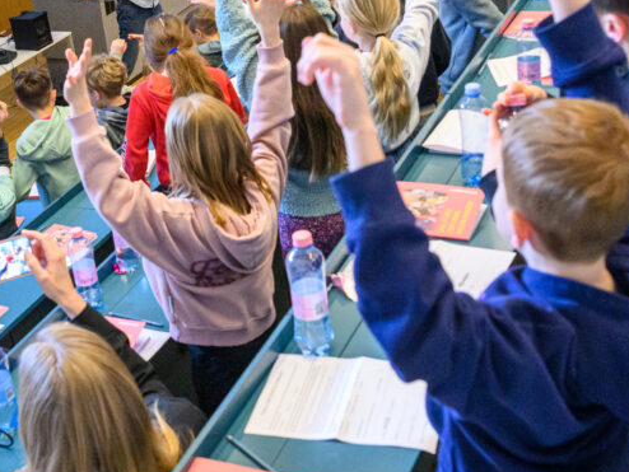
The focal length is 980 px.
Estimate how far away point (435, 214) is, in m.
2.374
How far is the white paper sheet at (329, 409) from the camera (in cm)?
186.4
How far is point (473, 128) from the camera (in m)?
2.631
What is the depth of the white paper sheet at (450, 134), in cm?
275.6
